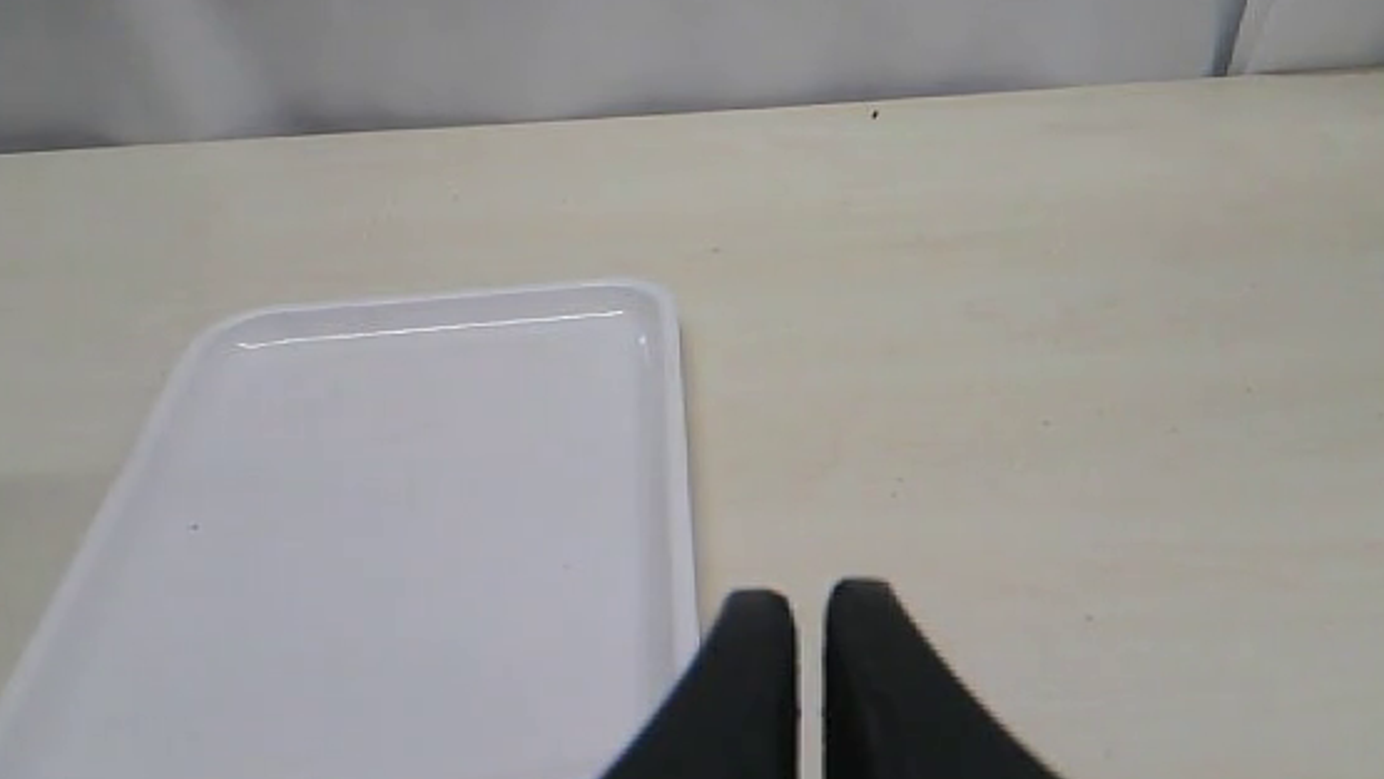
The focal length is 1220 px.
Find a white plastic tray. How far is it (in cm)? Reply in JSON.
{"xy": [377, 588], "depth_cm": 39.1}
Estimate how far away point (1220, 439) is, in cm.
43.1
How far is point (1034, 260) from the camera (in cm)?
53.8
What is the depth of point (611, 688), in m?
0.354
